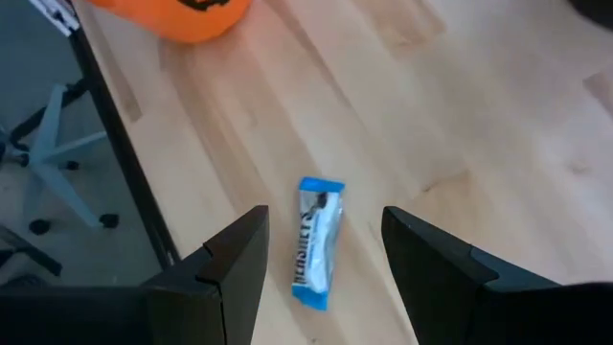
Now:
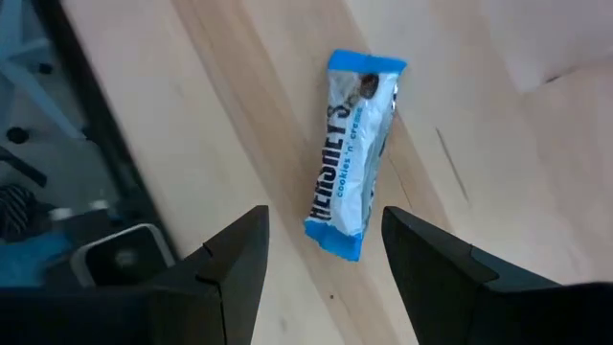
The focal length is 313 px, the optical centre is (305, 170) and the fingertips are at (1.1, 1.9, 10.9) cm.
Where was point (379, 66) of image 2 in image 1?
[329, 187]
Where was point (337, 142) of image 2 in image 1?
[306, 235]
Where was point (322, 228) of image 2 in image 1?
[302, 290]
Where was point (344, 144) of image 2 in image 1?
[310, 236]
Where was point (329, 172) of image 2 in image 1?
[302, 253]
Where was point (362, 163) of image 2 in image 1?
[321, 247]
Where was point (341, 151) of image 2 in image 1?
[308, 240]
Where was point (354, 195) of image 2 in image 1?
[319, 267]
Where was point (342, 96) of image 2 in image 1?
[308, 206]
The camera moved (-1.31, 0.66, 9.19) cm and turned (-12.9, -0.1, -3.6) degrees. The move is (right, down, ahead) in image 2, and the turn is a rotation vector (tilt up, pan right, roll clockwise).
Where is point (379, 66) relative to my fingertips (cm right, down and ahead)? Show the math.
Same point in image 1: (329, 187)
Lens distortion: small
Corrected for the turn = (329, 187) rotated by (12.9, 0.1, 3.6) degrees = (331, 118)
Disparity in y = 118 − 66 = 52 px
Pixels from centre = 118 − 170 = -52 px
Depth = (focal length × move down − pixels from centre × move ahead) / disparity = (313 × 0.66 − (-52) × 9.19) / 52 = (206.58 − (-477.88)) / 52 = 684.46 / 52 = 13.2 cm
Right of the camera = (x − centre x) × depth / focal length = (379 − 305) × 13.2 / 313 = 3.1 cm
Down from the camera = (y − centre y) × depth / focal length = (66 − 170) × 13.2 / 313 = -4.4 cm
Offset = (right, down, depth) − fingertips = (3.1, -4.4, 13.2) − (1.1, 1.9, 10.9) = (2.0, -6.3, 2.3) cm
Between the fingers? no
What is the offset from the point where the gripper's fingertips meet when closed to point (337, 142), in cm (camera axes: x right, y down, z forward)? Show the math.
Same point in image 1: (306, 235)
Lens distortion: small
Corrected for the turn = (306, 235) rotated by (12.9, 0.1, 3.6) degrees = (305, 164)
Disparity in x = 305 − 337 = -32 px
Pixels from centre = 305 − 305 = 0 px
Depth = (focal length × move right − pixels from centre × move ahead) / disparity = (313 × (-1.31) − 0 × 9.19) / (-32) = (-410.03 − 0) / (-32) = -410.03 / (-32) = 12.8 cm
Right of the camera = (x − centre x) × depth / focal length = (337 − 305) × 12.8 / 313 = 1.3 cm
Down from the camera = (y − centre y) × depth / focal length = (142 − 170) × 12.8 / 313 = -1.1 cm
Offset = (right, down, depth) − fingertips = (1.3, -1.1, 12.8) − (1.1, 1.9, 10.9) = (0.2, -3.0, 1.9) cm
Between the fingers? no
